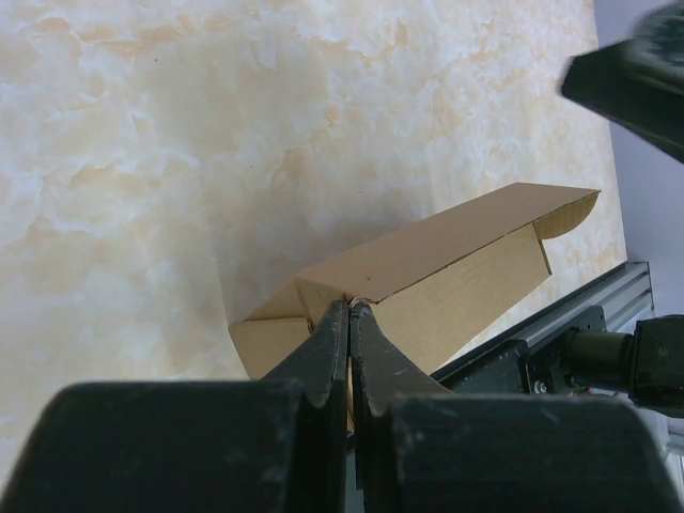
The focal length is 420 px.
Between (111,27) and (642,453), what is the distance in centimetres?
26.0

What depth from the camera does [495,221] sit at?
0.691 ft

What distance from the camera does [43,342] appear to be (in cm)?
18.4

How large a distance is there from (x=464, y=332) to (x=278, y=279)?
11.4 centimetres

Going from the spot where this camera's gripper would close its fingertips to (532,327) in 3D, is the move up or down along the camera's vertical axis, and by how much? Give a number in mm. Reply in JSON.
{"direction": "down", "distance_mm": 56}

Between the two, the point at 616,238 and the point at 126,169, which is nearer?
the point at 126,169

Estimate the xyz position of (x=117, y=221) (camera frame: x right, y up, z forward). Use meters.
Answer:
(-0.114, 0.017, 0.205)

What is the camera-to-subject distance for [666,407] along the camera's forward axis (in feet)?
1.213

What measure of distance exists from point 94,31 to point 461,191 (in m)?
0.291

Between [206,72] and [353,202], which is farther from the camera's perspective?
[353,202]

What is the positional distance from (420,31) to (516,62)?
158 millimetres

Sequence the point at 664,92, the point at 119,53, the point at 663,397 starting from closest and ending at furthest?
the point at 664,92, the point at 119,53, the point at 663,397

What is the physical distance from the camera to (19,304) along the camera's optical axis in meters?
0.180

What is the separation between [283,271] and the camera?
0.261 m

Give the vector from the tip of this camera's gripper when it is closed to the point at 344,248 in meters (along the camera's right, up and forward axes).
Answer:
(-0.003, 0.025, 0.143)

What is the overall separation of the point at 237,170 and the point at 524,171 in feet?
1.078

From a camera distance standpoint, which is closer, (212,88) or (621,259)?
(212,88)

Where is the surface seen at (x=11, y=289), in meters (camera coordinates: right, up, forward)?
(-0.145, -0.014, 0.178)

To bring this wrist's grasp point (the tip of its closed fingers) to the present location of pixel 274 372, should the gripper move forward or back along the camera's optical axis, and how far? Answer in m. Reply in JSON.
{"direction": "back", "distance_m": 0.067}

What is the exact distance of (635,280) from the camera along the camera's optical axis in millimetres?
633

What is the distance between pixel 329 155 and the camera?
0.943ft

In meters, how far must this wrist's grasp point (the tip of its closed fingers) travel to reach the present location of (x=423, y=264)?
0.038

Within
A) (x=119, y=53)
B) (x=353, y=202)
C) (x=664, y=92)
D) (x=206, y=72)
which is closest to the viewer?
(x=664, y=92)

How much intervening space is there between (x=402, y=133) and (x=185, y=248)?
195mm

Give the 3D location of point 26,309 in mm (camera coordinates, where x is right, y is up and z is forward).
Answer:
(-141, -23, 181)

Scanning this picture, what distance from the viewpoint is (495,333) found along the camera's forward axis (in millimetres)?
403

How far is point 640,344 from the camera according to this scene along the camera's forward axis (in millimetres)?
400
